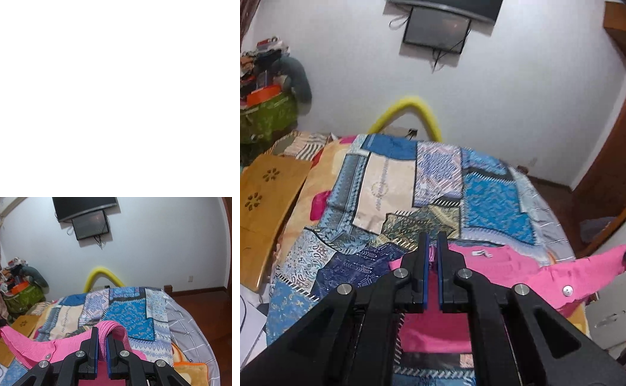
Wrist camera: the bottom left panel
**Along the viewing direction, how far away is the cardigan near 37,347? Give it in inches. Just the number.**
5

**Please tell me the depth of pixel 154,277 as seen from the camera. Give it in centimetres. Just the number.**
149

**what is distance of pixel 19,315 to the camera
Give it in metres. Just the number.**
1.33

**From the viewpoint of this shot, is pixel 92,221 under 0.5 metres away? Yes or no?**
no

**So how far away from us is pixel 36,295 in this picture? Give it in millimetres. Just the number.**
1454

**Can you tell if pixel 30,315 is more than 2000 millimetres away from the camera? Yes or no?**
no

